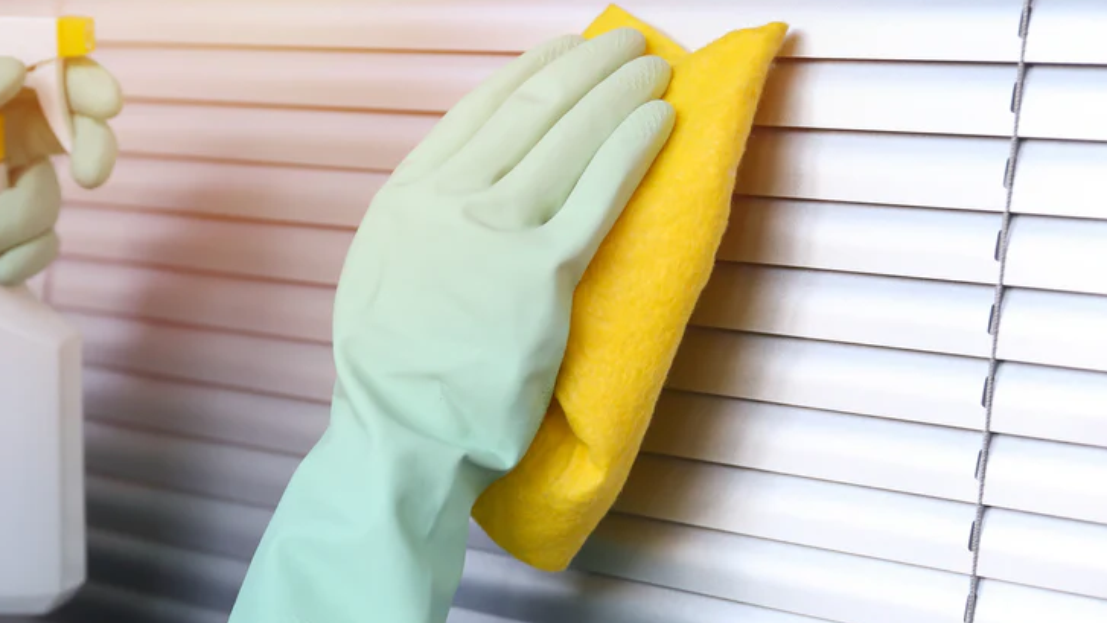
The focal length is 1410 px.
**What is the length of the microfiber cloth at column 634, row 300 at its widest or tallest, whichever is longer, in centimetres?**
around 20.9 cm

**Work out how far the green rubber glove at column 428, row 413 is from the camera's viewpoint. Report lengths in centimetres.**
around 51.5 cm

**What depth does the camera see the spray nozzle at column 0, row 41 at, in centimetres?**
around 59.0 cm

